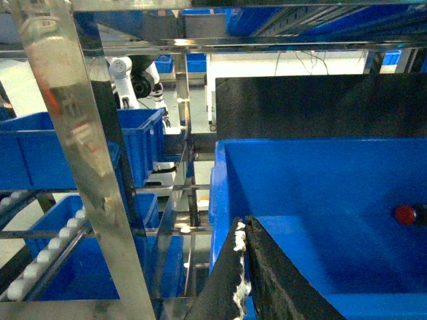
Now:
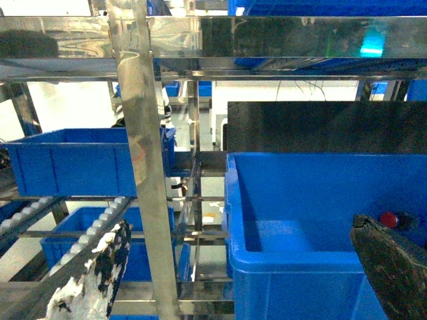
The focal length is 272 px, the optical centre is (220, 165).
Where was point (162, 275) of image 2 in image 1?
[134, 298]
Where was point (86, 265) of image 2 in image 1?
on the gripper
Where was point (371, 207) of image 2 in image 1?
[385, 200]
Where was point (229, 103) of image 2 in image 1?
[217, 79]
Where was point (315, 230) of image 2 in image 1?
[319, 227]
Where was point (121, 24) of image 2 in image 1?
out of view
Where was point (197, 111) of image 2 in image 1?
[186, 88]
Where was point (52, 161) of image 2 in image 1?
[21, 151]
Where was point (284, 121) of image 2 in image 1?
[284, 100]
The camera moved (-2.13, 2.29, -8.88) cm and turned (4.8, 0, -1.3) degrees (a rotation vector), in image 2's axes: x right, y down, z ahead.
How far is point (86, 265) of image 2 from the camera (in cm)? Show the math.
Same point in image 1: it moves with the camera, so can't triangulate
Estimated depth ≈ 7.2 cm
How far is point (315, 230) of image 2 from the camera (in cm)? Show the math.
Same point in image 1: (319, 227)
Lens distortion: small
Without the rotation = (319, 227) rotated by (-4.8, 0, 1.3) degrees = (320, 254)
Shift in y = 254 − 230 = 24 px
Pixels from centre = 254 − 165 = 89 px
Depth = (focal length × move down − pixels from centre × move ahead) ÷ shift = (272 × 2.29 − 89 × (-8.88)) ÷ 24 = (622.88 − (-790.32)) ÷ 24 = 1413.2 ÷ 24 = 58.9 cm
